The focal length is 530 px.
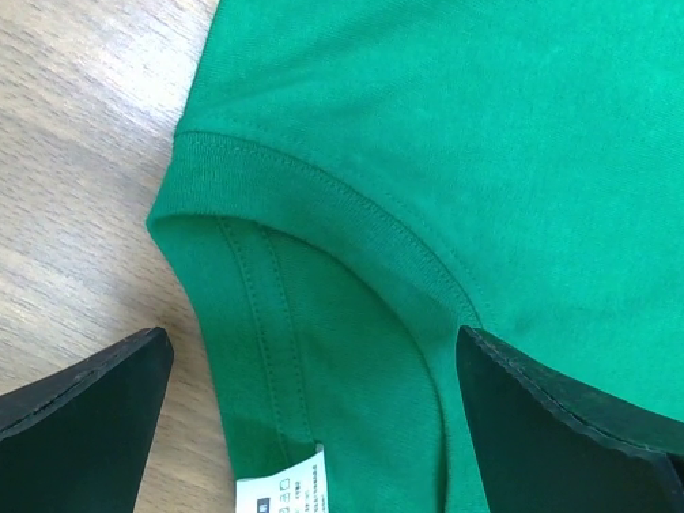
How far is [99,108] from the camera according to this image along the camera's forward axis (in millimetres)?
140

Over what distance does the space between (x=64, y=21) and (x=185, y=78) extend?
32 mm

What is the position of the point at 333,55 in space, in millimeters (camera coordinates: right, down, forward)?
(-2, -54, 147)

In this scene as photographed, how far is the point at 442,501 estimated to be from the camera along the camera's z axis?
0.575 feet

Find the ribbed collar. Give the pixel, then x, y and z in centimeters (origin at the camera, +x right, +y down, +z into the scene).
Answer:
[303, 185], at (-1.1, -2.0, 15.1)

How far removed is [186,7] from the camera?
0.139 m

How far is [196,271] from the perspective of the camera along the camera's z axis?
15.0cm

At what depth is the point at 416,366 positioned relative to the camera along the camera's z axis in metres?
0.166

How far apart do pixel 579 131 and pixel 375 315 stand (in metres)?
0.082

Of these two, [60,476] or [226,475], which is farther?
[226,475]

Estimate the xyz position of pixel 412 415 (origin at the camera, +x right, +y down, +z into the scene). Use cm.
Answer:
(2.3, 5.1, 16.8)

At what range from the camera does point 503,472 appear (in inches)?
4.44

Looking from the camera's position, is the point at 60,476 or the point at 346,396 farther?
the point at 346,396

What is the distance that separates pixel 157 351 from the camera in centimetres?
14.1

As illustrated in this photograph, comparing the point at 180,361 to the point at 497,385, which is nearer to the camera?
the point at 497,385

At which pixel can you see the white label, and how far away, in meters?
(284,508), 0.158 meters

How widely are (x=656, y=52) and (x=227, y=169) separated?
0.130 m

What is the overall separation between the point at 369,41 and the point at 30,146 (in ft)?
0.310

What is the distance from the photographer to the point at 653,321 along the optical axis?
17.5 centimetres
